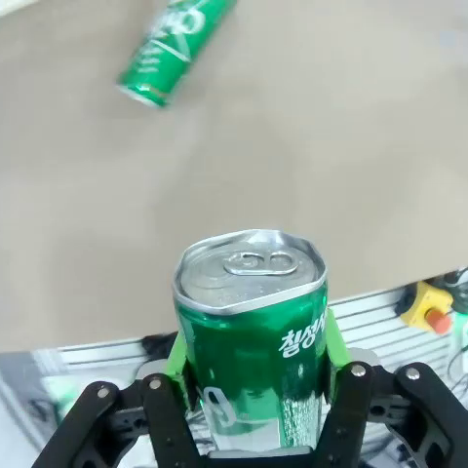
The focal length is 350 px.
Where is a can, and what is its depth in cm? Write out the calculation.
Location: (251, 288)
Edges: (185, 340), (324, 340)
Span in pixels = 324 - 185 = 139 px
Physical span ≈ 4.6 cm
Distance = focal length * physical span / span in pixels = 350 * 4.6 / 139 = 11.6 cm
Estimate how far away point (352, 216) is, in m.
0.389
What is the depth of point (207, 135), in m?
0.342
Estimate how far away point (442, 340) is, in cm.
64.9
